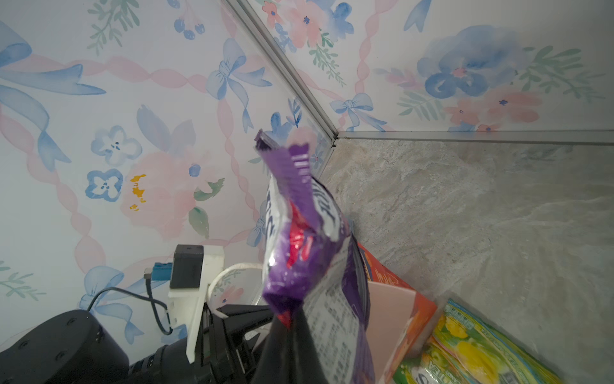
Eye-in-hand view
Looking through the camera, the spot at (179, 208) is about 51.5 centimetres away.
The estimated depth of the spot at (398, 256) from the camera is 45.3 centimetres.
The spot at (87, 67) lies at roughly 37.7 centimetres from the camera.
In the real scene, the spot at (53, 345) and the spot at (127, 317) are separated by 43.0 centimetres, point to point.
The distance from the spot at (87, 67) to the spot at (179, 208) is 29.3 centimetres.
